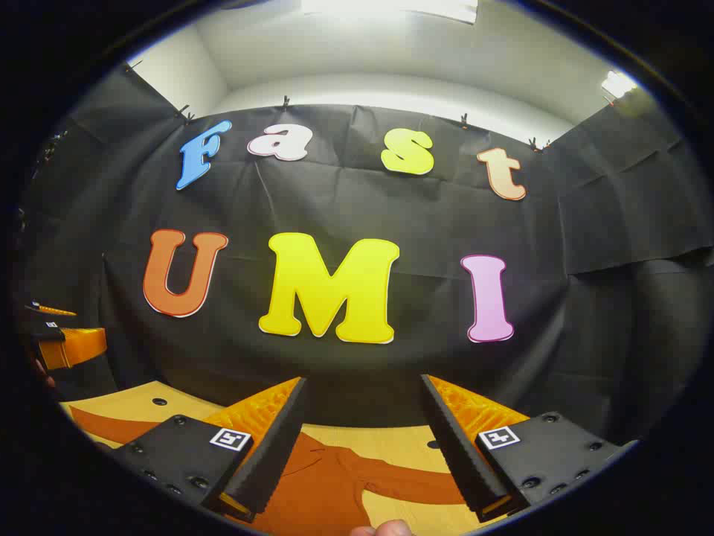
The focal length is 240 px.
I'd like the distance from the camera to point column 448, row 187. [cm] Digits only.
78.7

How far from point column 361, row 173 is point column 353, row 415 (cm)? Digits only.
89.4

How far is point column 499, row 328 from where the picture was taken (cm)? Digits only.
62.9

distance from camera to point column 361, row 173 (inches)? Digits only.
30.4

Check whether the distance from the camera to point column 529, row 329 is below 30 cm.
No

